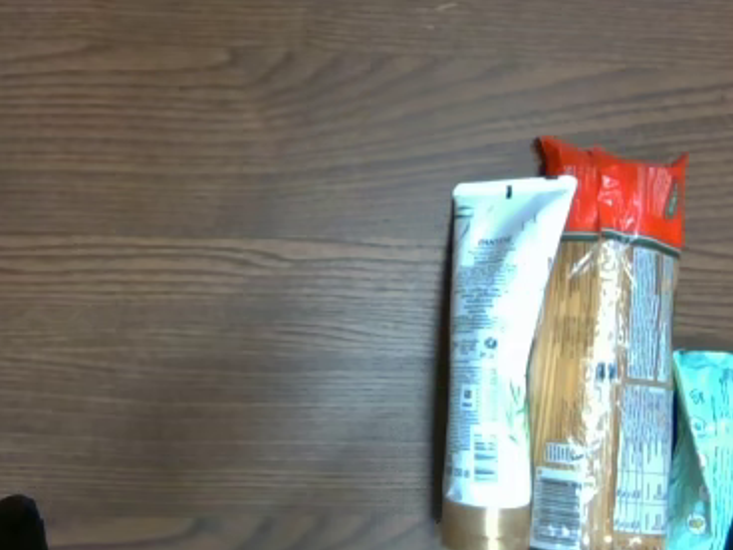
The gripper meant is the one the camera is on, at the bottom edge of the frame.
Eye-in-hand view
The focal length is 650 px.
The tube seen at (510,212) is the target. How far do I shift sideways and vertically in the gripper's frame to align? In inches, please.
3.1 inches to the right and 1.7 inches down

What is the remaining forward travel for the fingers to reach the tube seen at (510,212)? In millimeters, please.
286 millimeters

